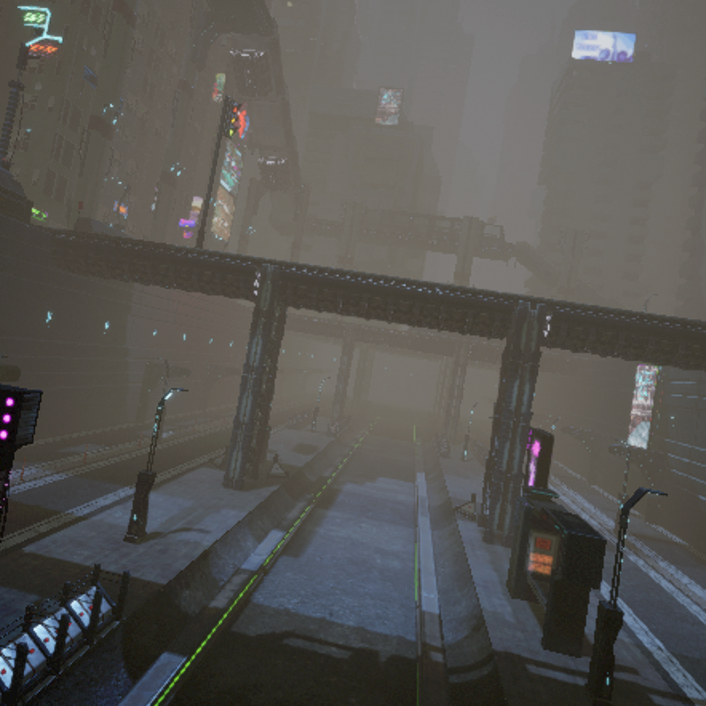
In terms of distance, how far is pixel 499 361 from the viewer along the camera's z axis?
195ft

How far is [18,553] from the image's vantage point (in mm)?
16242

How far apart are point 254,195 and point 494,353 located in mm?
38447

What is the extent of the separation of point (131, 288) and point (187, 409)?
17178 mm

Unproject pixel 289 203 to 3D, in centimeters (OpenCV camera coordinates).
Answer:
(-909, -2149, 7210)

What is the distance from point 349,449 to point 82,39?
41305 mm

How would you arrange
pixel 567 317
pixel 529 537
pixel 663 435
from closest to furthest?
pixel 529 537
pixel 567 317
pixel 663 435

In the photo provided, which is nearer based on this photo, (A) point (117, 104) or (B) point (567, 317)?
(B) point (567, 317)

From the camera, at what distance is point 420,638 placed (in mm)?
17273

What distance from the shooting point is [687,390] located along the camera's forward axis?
34765mm

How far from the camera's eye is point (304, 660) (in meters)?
15.3

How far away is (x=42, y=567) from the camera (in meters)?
15.6

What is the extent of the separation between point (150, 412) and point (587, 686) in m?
37.7

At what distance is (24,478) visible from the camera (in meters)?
23.2

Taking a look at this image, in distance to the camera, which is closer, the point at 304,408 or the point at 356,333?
the point at 356,333

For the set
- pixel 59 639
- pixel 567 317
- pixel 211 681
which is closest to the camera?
pixel 59 639

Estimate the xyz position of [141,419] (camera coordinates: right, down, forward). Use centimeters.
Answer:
(-1689, 519, 4074)

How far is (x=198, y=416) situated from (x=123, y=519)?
1158 inches

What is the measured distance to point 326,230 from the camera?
75937mm

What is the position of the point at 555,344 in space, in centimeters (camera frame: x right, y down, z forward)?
(1006, -49, 2566)

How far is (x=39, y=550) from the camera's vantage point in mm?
16704

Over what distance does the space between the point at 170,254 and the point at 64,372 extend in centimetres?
1114

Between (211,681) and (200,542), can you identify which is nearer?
(211,681)
